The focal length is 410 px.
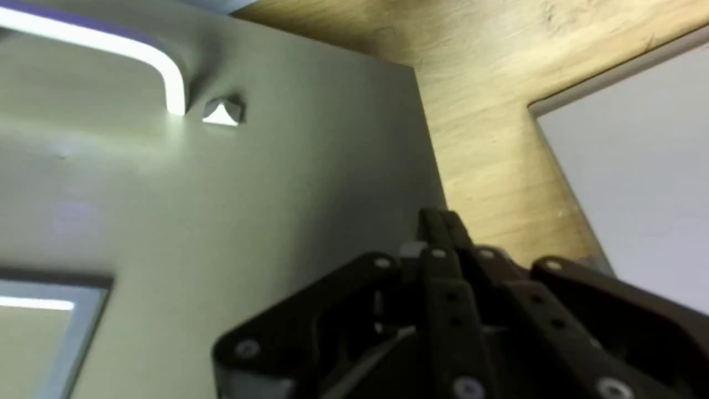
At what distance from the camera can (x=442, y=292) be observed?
0.10m

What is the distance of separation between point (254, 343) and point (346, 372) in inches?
1.25

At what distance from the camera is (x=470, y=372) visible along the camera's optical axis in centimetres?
7.2

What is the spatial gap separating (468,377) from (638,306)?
0.06 meters

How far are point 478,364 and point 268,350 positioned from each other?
4.2 cm

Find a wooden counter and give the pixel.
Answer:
(487, 110)

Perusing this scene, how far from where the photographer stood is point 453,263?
0.12m

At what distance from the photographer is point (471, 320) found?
0.293 feet

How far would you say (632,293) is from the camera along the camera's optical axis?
107mm

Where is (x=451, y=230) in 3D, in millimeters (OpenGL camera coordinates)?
(34, -10, -146)

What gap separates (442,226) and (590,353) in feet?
0.25

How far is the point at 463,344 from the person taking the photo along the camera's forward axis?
0.08 meters

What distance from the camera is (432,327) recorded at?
86 mm

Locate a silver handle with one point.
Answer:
(127, 46)

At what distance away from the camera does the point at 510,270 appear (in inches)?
4.67

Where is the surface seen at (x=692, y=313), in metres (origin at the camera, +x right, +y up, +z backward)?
(0.082, -0.028, -0.100)
